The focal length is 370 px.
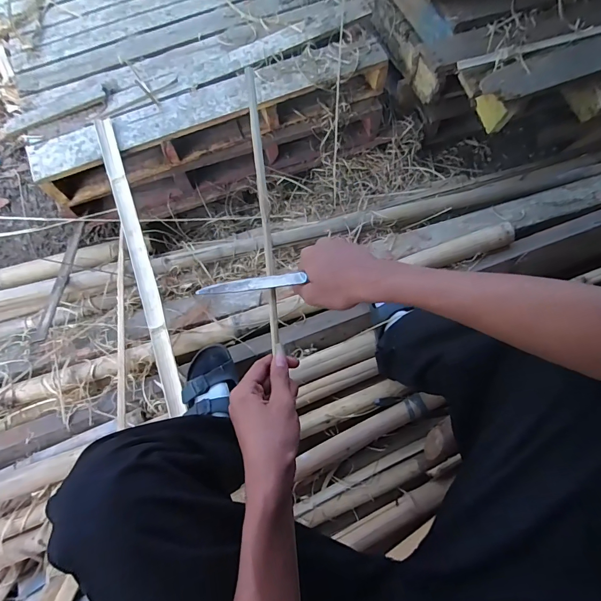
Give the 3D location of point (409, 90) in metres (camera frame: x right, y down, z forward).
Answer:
(0.332, -0.638, 1.124)

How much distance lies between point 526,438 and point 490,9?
0.995 meters

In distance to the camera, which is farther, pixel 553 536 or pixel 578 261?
pixel 578 261

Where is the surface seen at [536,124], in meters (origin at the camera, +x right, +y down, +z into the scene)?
(0.805, -0.601, 1.264)

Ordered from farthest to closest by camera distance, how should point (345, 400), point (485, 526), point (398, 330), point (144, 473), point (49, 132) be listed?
1. point (49, 132)
2. point (345, 400)
3. point (398, 330)
4. point (485, 526)
5. point (144, 473)

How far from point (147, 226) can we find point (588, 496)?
1.166 meters

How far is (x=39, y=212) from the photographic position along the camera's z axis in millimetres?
1283

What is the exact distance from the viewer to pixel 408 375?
673 millimetres

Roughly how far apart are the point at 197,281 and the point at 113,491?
715mm

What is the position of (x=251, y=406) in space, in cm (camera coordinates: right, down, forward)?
(-4.7, 10.1, 35.3)

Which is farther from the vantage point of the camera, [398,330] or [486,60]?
[486,60]

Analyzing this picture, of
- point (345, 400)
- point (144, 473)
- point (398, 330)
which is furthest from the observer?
point (345, 400)

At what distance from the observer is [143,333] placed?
892 millimetres

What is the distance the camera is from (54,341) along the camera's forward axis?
911mm

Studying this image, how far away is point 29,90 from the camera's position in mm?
1028

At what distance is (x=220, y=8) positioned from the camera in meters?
1.102

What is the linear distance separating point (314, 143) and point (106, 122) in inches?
22.79

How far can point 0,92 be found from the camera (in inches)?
54.02

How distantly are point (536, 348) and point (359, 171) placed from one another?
3.212 feet

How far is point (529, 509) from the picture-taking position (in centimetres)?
34.6

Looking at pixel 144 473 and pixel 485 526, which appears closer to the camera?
pixel 144 473

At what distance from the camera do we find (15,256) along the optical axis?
1226 millimetres

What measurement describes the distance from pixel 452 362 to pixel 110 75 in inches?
45.68
